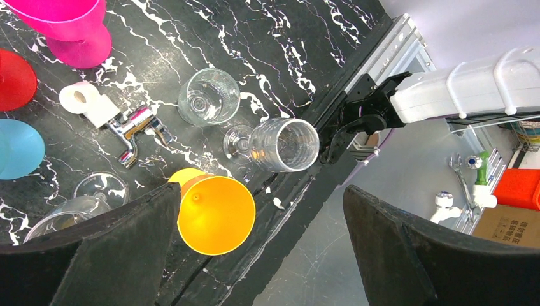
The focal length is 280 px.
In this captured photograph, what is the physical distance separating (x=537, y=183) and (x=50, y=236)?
268.4cm

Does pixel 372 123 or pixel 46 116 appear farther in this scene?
pixel 372 123

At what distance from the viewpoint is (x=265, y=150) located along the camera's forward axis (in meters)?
0.31

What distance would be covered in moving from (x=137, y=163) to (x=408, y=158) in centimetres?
58.4

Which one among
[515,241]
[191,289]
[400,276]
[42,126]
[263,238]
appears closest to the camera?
[400,276]

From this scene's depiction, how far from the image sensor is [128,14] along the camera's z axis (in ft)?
1.28

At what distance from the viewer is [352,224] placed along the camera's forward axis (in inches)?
5.21

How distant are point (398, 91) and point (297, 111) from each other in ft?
0.58

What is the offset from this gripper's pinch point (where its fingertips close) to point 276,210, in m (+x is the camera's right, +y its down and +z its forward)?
(0.022, 0.082, 0.355)

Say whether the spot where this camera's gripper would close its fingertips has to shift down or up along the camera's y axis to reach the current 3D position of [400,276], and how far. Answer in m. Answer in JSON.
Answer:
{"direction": "down", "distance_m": 0.021}

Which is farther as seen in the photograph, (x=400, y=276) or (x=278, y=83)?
(x=278, y=83)

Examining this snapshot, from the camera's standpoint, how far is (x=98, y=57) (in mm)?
373

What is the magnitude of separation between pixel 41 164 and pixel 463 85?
0.54 metres

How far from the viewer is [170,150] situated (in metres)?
0.42

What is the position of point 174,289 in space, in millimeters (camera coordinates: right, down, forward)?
(-143, 212, 434)

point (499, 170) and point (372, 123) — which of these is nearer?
point (372, 123)

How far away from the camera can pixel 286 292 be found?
1.697 feet

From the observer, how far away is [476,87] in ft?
1.04

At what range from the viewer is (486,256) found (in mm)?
54

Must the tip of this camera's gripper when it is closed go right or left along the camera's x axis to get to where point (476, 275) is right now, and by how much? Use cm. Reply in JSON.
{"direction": "right", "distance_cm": 4.6}

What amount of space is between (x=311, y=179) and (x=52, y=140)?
41.3 cm

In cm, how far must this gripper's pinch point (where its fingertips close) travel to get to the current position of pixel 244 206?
17.1

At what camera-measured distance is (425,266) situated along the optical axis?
0.241 feet

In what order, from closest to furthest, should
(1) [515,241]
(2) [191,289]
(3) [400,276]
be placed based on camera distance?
(3) [400,276] < (2) [191,289] < (1) [515,241]

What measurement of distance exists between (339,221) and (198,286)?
0.971 feet

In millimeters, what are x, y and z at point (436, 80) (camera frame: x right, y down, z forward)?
(222, -98, 353)

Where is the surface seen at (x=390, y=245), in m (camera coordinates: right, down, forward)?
(0.043, 0.031, 0.094)
